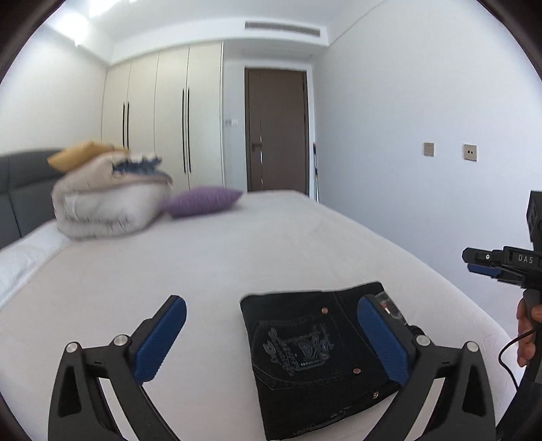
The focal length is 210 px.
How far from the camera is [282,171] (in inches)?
129.21

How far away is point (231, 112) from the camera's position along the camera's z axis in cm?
279.8

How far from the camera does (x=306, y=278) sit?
0.481 m

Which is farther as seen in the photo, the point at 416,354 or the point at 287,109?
the point at 287,109

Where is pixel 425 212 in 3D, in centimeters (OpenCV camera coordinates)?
(118.2, -17.6, 131.1)

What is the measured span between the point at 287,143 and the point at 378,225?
6.598ft

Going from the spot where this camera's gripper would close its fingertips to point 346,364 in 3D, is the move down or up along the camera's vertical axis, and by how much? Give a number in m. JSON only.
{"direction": "down", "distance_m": 0.130}

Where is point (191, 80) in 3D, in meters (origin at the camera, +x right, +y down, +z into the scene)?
(-1.044, -1.968, 2.001)

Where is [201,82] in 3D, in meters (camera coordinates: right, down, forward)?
(-0.910, -1.922, 2.033)

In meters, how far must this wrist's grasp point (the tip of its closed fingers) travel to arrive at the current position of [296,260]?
0.442

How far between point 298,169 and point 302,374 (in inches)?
132.53

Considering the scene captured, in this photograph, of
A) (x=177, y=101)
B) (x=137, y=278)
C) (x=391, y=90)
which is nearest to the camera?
(x=137, y=278)

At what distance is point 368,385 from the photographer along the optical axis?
0.187m

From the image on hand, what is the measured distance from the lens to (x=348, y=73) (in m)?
1.845

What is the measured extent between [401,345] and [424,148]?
173.1 centimetres

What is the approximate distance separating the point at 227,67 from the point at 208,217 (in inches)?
118.74

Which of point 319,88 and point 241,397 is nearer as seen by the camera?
point 241,397

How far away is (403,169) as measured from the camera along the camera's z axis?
4.861 ft

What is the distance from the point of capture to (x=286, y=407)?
0.176 meters

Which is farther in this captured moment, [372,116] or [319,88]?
[319,88]

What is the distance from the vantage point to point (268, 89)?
2.779m

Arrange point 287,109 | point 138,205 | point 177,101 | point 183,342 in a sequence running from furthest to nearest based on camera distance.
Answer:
1. point 287,109
2. point 177,101
3. point 138,205
4. point 183,342

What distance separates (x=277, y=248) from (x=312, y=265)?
14.4 cm

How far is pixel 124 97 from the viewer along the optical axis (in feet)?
6.221

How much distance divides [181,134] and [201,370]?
268.2cm

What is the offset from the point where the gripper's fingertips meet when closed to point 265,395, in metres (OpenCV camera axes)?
(-0.009, 0.151, 0.062)

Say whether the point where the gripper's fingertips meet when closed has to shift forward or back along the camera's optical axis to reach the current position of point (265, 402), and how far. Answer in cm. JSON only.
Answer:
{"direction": "forward", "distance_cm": 5.3}
